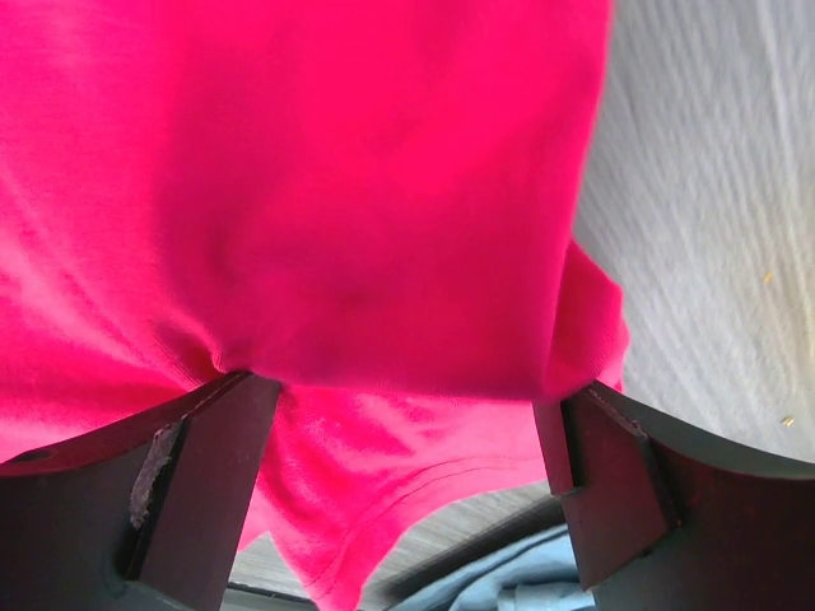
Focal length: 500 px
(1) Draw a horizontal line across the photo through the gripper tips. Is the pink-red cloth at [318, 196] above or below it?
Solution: above
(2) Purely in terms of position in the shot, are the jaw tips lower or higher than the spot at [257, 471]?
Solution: higher
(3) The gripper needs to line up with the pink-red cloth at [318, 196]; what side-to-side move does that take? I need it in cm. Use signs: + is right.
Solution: -1.8
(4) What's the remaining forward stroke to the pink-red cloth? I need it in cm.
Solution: 1.0
